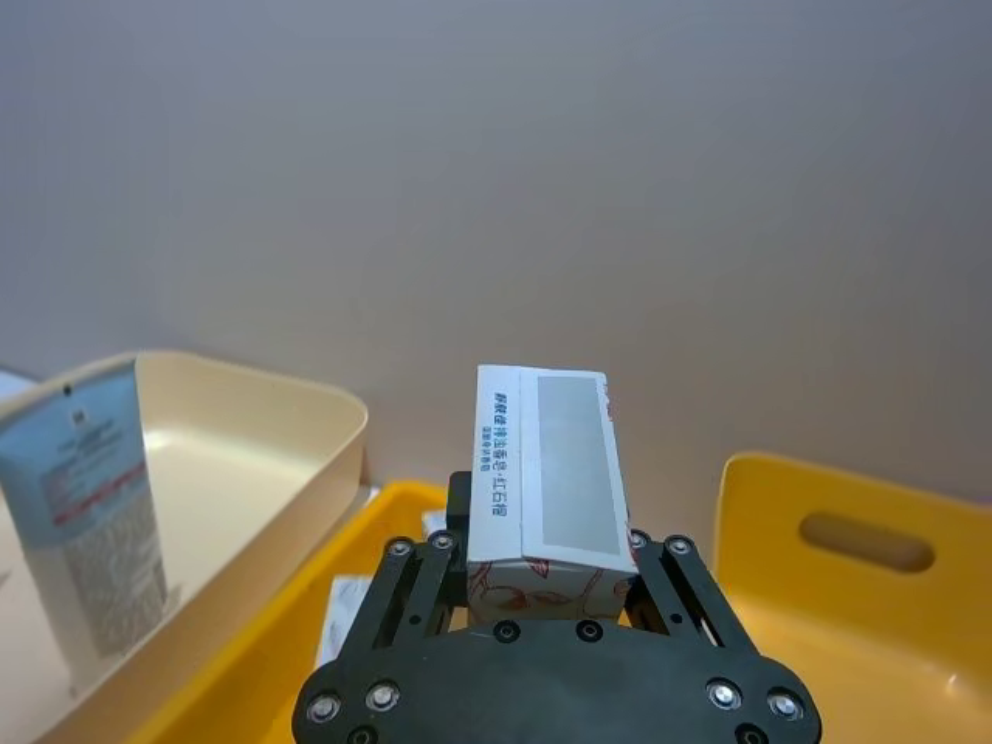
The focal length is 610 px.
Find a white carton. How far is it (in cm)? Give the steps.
Position in the image: (549, 533)
Opposite edges: (471, 493), (623, 493)
Size in the image = 623 - 471 = 152 px
Actual size: about 3.7 cm
Depth = focal length * actual size / size in the image = 610 * 3.7 / 152 = 14.8 cm
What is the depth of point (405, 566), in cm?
14.4
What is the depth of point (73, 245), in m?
0.541
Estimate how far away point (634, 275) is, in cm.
39.1
